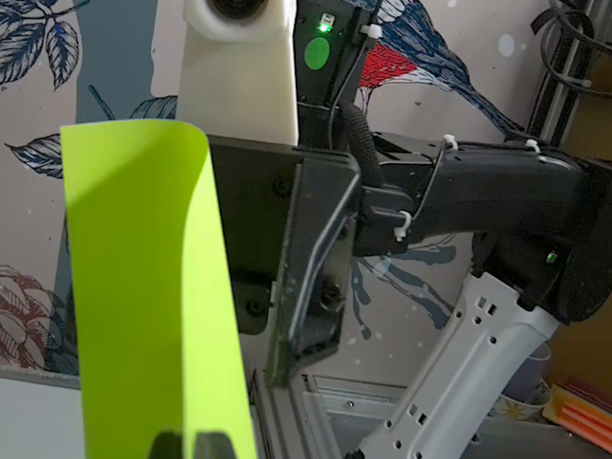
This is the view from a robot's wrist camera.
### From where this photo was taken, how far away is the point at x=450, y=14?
72.3 cm.

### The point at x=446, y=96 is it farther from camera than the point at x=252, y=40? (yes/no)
Yes.

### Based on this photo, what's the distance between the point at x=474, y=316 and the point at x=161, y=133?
46.4 cm.

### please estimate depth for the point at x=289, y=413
82.0 cm.

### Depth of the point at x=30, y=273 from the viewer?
73.6 cm.

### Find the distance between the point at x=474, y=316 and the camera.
53.5 cm.

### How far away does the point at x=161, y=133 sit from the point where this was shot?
10.9 cm.

